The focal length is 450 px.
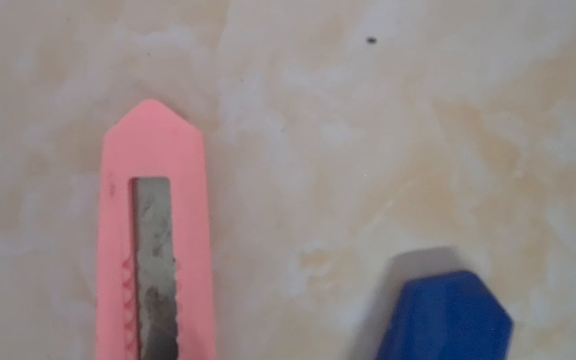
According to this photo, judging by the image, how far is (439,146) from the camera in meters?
0.115

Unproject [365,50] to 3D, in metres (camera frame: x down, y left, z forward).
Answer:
(-0.028, -0.016, 0.112)

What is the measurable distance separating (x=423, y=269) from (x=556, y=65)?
5.1 cm

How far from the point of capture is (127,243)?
10.5 centimetres

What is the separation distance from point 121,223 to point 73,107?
30 millimetres

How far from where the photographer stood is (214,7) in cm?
10.6

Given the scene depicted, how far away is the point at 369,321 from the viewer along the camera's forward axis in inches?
4.57

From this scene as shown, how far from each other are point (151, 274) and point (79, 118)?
4.0cm

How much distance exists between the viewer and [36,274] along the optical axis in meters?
0.105

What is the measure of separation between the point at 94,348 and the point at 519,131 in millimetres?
110

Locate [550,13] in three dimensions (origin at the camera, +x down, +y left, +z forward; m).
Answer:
(-0.035, -0.055, 0.117)

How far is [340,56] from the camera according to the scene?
0.111 metres

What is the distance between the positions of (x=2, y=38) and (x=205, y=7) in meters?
0.052

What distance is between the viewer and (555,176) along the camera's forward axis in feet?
0.391

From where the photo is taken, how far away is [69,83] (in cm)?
10.3

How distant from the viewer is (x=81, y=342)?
10.7 cm

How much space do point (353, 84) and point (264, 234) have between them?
1.54 inches

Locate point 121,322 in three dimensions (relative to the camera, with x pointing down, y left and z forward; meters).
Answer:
(0.033, 0.041, 0.106)
